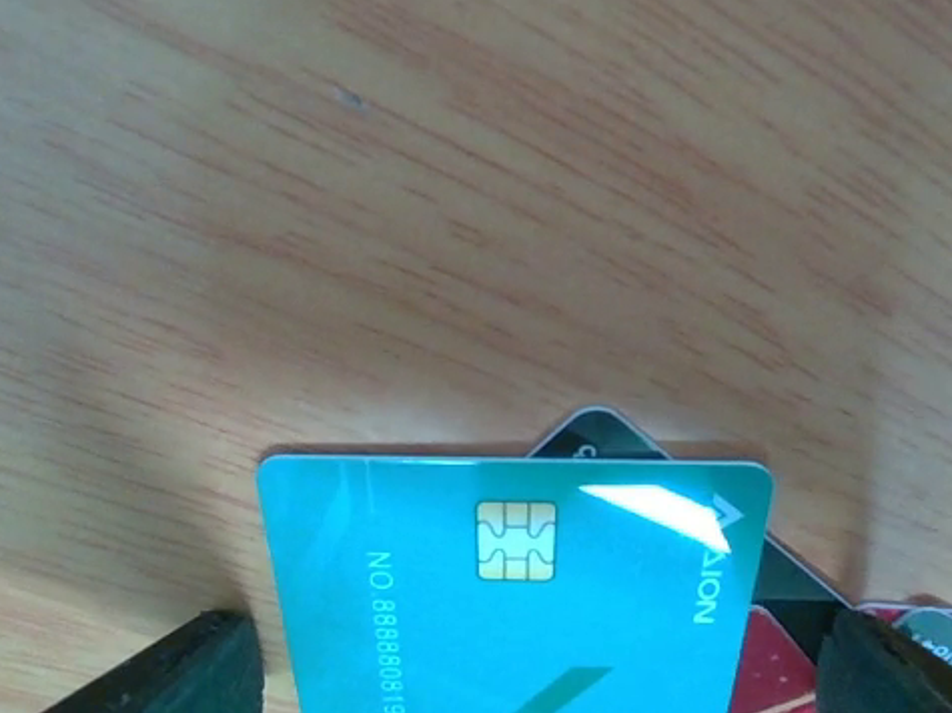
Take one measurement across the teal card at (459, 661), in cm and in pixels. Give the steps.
Physical size ≈ 5.4 cm
Endpoints: (291, 659), (733, 665)
Size in the image = √((733 - 291)² + (665 - 659)²) = 442 px
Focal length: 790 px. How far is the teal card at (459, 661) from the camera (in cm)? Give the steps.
Distance = focal length × physical size / size in the image = 790 × 5.4 / 442 = 9.7 cm
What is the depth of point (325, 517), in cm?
8.4
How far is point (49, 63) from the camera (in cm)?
6.1
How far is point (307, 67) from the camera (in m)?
0.061
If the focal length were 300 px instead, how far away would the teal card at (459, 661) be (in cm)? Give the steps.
Distance = focal length × physical size / size in the image = 300 × 5.4 / 442 = 3.7 cm
